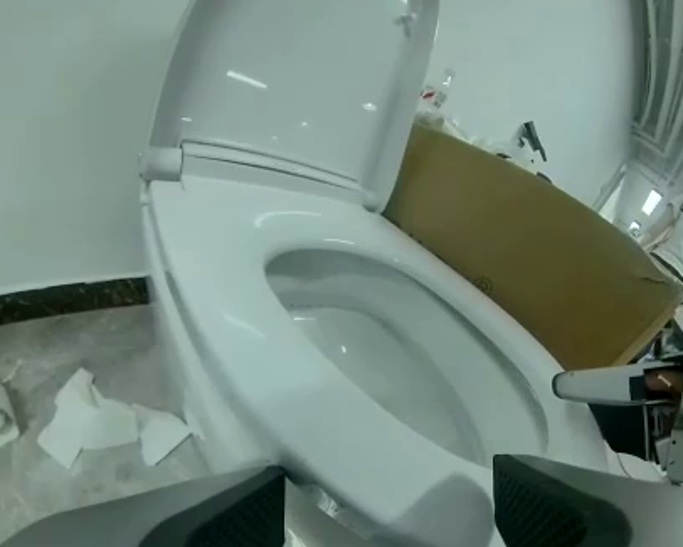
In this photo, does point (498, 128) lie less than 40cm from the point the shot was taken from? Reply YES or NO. NO
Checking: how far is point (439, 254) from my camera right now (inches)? I'd say 16.8in.
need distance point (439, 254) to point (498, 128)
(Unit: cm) About 95.9cm apart.
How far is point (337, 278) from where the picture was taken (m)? I'd estimate 0.387m.
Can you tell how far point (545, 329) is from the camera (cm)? 28.2cm, roughly.
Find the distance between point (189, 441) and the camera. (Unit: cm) Approximately 39.1cm.
